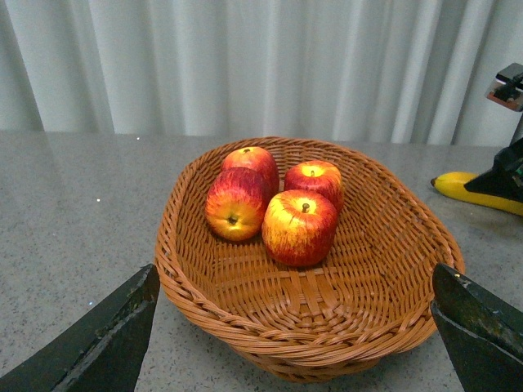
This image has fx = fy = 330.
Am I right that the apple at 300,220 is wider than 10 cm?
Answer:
no
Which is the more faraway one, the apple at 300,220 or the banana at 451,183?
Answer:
The banana is the farther one.
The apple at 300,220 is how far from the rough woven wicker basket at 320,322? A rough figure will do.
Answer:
~8 cm
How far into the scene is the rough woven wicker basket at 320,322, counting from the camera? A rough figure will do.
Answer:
I'd estimate 25 cm.
